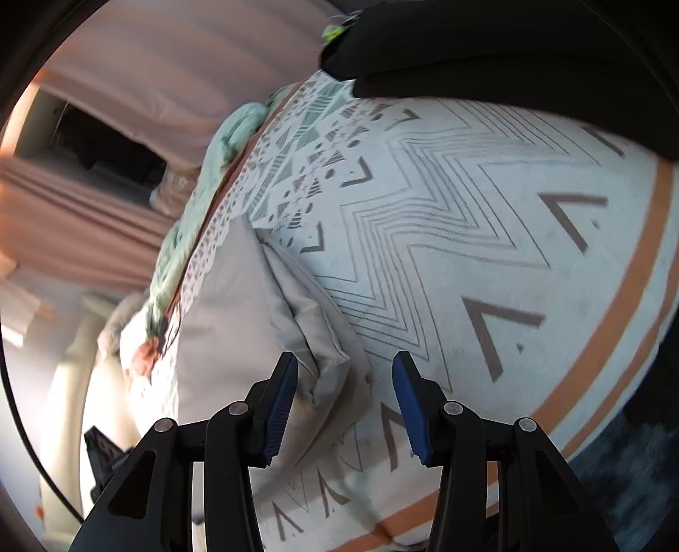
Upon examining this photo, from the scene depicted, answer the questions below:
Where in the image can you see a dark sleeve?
(487, 46)

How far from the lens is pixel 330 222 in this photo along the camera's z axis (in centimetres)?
24.4

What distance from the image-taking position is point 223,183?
34.48 inches

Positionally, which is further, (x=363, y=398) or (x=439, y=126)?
(x=439, y=126)

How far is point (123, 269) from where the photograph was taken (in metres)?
1.336

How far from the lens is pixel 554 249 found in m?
0.100

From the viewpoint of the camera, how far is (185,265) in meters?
0.905

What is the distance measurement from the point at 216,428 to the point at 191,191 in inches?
65.34

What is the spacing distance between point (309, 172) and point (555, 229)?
308mm

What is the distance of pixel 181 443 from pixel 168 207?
1.715m

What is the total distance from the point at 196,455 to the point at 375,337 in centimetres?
12.4

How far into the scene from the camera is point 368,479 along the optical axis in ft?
0.417

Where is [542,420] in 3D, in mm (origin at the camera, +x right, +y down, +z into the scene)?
(91, 59, 84)

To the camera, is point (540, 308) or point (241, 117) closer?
point (540, 308)

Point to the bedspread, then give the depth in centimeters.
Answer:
[487, 237], 12.9 centimeters

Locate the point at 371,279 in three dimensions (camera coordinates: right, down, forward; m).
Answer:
(0.019, -0.009, 0.182)

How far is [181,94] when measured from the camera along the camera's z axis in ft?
2.988

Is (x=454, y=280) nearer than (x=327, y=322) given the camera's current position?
Yes

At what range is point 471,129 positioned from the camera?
156 mm
